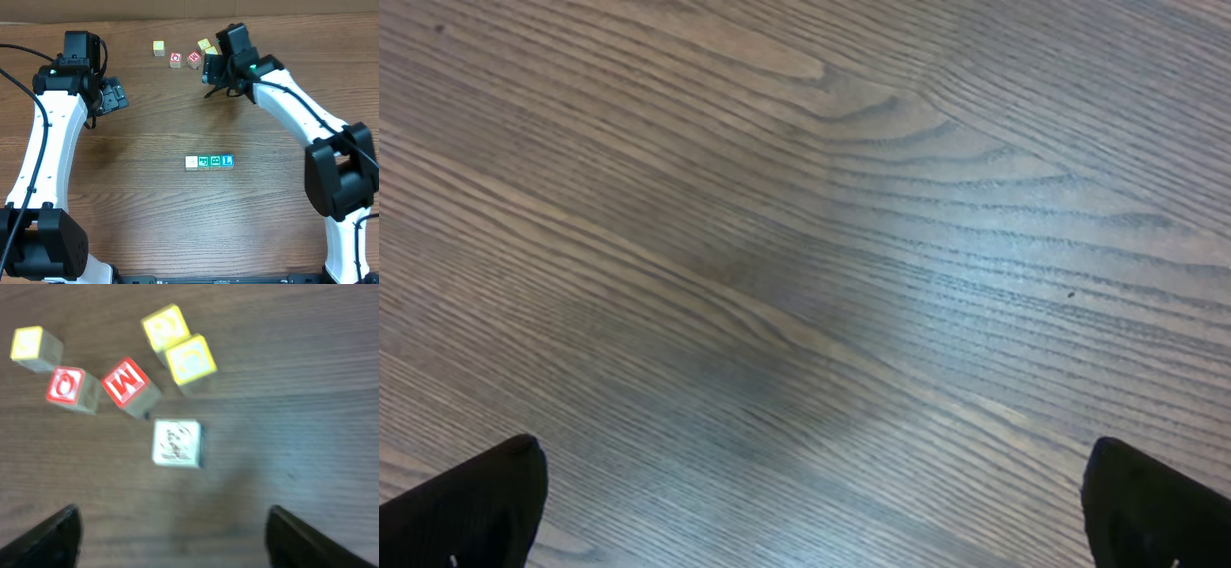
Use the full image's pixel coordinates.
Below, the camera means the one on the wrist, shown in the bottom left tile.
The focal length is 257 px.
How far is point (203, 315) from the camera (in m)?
0.218
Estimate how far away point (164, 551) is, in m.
0.187
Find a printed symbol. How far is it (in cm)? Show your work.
Position in the image: (176, 443)
Edge pixels: (171, 460), (183, 426)
Size in the image = √((183 − 171)² + (460 − 426)²) = 36 px
Physical size ≈ 2.4 cm
Depth = focal length × physical size ÷ size in the image = 257 × 2.4 ÷ 36 = 17.1 cm
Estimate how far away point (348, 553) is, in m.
0.060
